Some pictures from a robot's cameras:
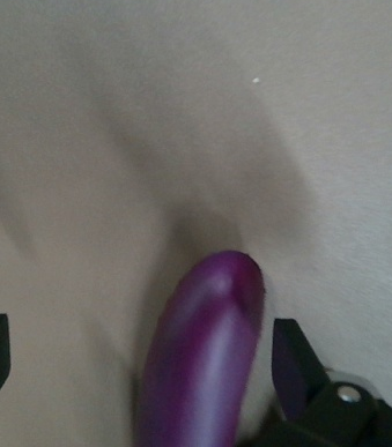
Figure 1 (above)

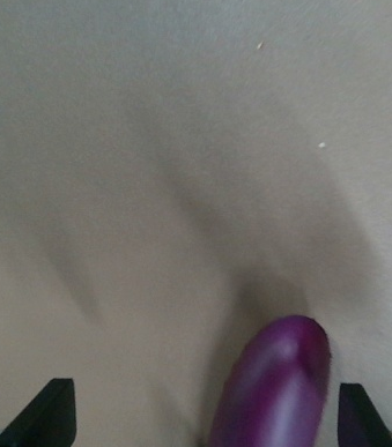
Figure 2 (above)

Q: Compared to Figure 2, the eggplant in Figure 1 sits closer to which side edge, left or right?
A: left
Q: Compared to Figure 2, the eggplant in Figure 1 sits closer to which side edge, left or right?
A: left
